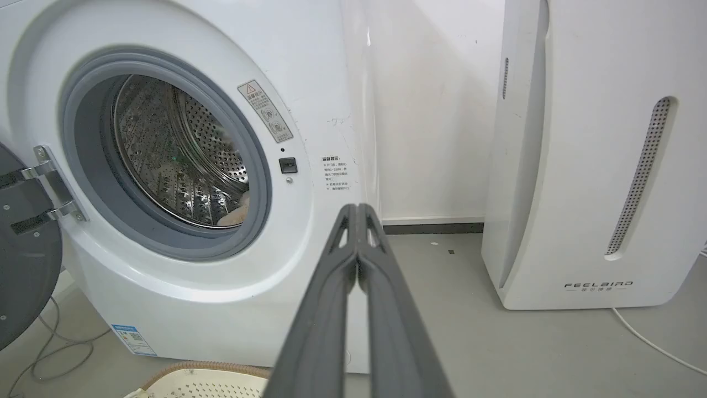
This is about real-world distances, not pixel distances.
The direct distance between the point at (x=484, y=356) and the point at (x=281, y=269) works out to 0.476 metres.
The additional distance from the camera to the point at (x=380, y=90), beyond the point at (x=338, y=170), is 0.439 metres.
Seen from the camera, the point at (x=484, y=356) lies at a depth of 0.575 metres.
